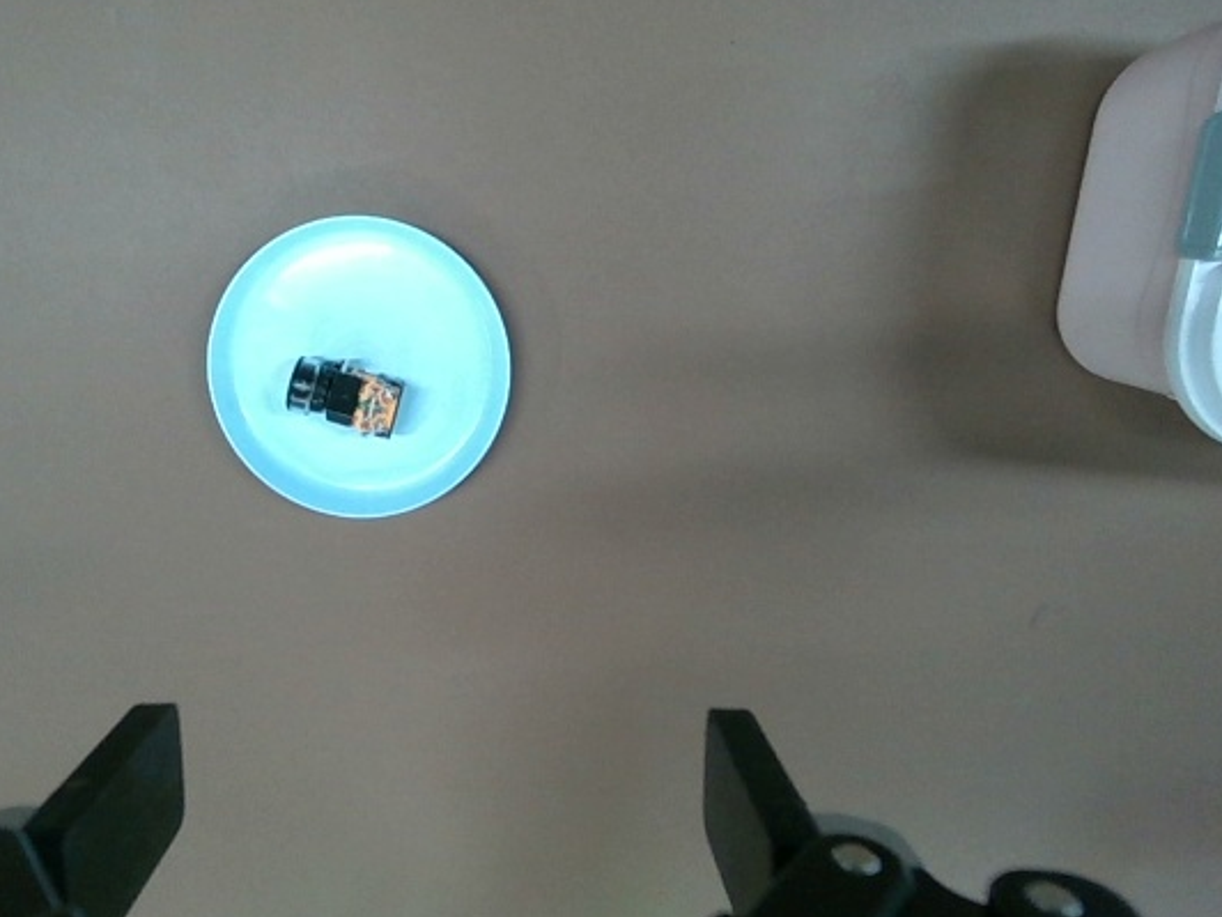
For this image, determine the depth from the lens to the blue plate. 55.2 centimetres
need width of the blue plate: 18.7 centimetres
